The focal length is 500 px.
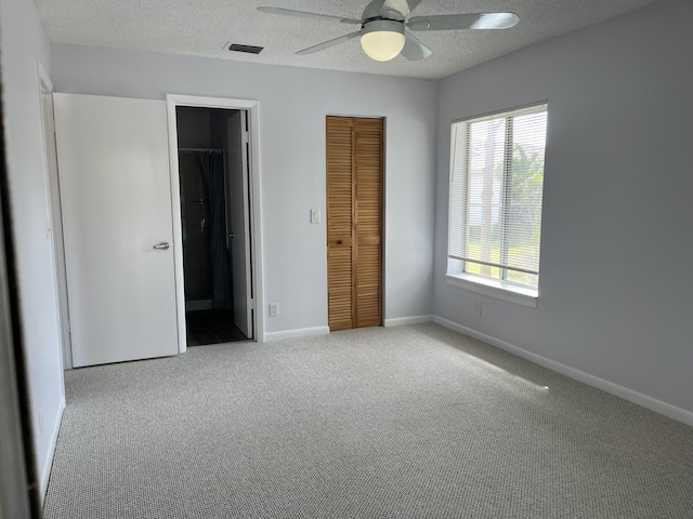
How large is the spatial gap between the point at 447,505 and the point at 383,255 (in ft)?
10.1

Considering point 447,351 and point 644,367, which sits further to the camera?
point 447,351

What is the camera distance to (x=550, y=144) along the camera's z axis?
12.4 feet

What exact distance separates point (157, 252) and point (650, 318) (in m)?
3.59

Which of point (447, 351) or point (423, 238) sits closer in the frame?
point (447, 351)

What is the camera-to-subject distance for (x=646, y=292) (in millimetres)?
3146

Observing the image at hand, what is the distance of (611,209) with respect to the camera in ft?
11.0

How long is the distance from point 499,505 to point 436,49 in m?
3.22

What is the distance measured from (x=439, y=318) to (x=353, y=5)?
127 inches

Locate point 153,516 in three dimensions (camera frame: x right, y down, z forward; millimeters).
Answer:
(-825, 1098, 2137)

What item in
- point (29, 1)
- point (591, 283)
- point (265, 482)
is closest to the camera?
point (265, 482)

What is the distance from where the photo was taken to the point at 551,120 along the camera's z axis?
3750 mm

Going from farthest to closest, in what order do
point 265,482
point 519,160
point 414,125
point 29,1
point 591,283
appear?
1. point 414,125
2. point 519,160
3. point 591,283
4. point 29,1
5. point 265,482

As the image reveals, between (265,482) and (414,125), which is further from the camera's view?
(414,125)

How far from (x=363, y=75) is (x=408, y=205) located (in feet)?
4.41

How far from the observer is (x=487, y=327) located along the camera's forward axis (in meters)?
4.54

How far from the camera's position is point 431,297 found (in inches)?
210

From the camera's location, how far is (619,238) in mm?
3291

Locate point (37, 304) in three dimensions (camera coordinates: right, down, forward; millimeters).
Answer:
(-1507, 219, 2439)

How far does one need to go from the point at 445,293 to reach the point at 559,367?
59.7 inches

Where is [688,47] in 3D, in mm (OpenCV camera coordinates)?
(1952, -1216, 2859)

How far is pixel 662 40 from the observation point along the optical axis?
2.98 metres

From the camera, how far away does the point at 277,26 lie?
11.1 ft
